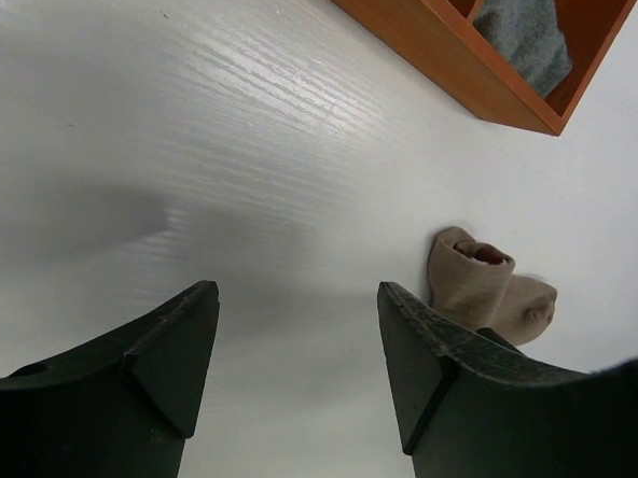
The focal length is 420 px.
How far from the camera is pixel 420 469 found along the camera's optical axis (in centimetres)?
10.0

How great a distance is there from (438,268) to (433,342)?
0.572 feet

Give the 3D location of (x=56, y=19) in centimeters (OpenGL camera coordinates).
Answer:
(-8.0, 6.7, -12.7)

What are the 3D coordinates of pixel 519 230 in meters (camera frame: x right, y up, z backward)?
(0.146, 0.006, -0.306)

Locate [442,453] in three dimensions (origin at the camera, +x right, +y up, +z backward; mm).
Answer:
(24, -43, -83)

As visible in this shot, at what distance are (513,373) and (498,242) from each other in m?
0.249

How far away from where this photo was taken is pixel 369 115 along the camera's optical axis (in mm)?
200

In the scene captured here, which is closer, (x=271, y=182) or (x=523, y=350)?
(x=271, y=182)

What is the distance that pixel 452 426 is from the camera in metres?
0.076

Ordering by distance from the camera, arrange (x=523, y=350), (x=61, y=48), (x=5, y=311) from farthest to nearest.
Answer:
1. (x=523, y=350)
2. (x=5, y=311)
3. (x=61, y=48)

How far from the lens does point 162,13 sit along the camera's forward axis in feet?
0.462

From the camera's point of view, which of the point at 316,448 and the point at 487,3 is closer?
the point at 487,3

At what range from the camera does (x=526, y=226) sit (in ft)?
1.010

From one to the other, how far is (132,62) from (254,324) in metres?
0.130

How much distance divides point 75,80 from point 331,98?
0.325 feet

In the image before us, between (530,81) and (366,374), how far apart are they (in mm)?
194

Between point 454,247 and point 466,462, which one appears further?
point 454,247

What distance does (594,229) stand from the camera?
0.367m

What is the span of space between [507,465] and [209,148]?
0.476 ft

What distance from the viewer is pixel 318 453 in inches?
11.29

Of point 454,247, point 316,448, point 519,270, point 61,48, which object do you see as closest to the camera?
point 61,48

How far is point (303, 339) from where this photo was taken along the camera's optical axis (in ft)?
0.774

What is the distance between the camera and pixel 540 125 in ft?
0.653
